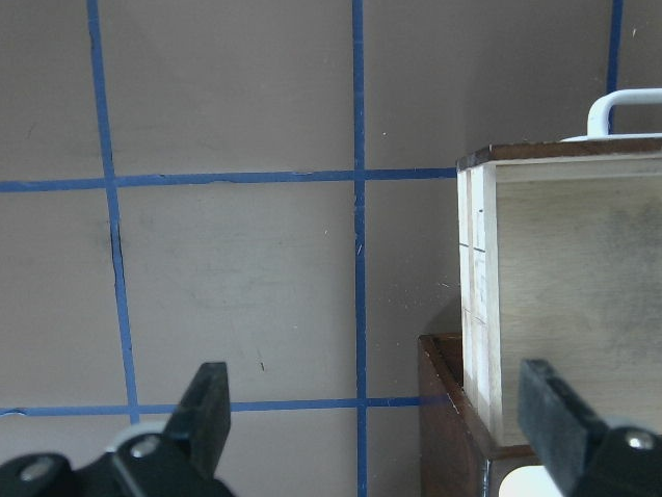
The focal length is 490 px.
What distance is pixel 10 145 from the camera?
46.1 cm

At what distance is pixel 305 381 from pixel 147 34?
366 millimetres

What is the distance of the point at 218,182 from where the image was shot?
46.8cm

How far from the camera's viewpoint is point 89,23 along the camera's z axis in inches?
17.41

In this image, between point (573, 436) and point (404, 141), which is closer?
point (573, 436)

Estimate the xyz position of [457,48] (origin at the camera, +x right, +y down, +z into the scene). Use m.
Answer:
(0.117, -0.185, 0.447)

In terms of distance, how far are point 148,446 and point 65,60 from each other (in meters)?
0.458

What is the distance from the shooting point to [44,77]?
450mm

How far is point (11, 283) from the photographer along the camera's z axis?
48.5cm

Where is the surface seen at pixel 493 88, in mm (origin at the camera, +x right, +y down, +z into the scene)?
(152, -150, 453)

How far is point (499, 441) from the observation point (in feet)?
1.059

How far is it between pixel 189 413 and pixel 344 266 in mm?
372

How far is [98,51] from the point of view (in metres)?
0.446

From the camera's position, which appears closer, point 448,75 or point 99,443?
point 448,75

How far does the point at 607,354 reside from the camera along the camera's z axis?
1.196 feet

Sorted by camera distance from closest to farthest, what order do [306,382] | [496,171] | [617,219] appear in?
1. [496,171]
2. [617,219]
3. [306,382]

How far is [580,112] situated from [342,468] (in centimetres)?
43.4

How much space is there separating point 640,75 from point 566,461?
46.7 cm

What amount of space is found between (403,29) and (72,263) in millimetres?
389

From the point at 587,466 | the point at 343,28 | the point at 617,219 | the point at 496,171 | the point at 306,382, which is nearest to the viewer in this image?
the point at 587,466

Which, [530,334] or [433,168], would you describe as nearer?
[530,334]

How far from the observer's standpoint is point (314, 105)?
1.495 feet

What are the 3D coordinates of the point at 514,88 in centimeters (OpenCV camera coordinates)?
(17.3, -15.0, 45.3)
